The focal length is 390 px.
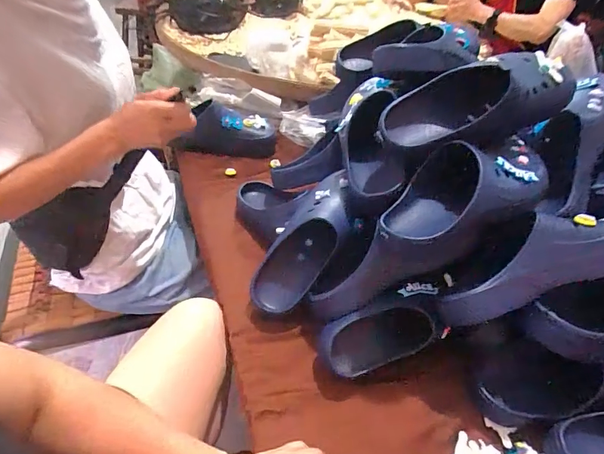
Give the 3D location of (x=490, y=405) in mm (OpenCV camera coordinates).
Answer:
(257, 243, 533)

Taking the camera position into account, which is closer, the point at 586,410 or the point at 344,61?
the point at 586,410

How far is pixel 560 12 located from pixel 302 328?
1229 millimetres

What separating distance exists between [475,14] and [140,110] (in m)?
1.416

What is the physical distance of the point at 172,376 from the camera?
1.888ft

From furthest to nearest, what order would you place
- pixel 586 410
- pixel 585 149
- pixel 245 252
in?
pixel 245 252 > pixel 585 149 > pixel 586 410

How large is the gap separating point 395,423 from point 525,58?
0.544 m

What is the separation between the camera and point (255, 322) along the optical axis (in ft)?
2.032

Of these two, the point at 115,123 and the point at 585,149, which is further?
the point at 585,149

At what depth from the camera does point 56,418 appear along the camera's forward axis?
13.95 inches

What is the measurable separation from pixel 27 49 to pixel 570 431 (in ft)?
2.895

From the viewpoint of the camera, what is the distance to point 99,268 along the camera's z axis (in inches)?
28.16

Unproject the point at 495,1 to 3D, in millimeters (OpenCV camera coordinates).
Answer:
(690, -803, 1398)

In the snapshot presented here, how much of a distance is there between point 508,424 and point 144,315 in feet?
2.319

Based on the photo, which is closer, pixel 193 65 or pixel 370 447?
pixel 370 447

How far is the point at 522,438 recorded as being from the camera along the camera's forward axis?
51.6 centimetres

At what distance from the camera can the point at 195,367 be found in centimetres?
58.7

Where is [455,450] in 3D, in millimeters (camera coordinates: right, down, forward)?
(199, 289, 508)

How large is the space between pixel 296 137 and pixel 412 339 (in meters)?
0.599

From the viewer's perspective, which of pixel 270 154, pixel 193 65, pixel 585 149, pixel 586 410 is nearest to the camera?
pixel 586 410

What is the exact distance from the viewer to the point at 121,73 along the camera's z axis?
26.99 inches

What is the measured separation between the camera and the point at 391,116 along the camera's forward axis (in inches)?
22.36

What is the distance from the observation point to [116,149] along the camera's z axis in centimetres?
56.0
